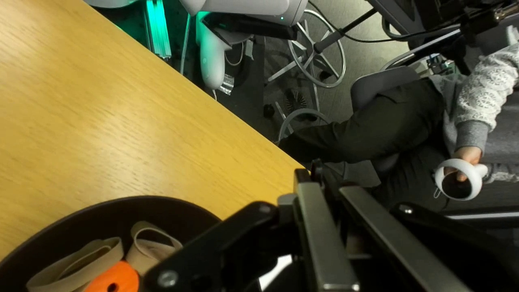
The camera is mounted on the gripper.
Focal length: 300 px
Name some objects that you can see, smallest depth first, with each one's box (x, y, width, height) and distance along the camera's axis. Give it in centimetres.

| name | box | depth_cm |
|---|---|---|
| beige tape roll | [126, 221, 56, 55] | 20.6 |
| gray office chair | [351, 67, 69, 111] | 99.0 |

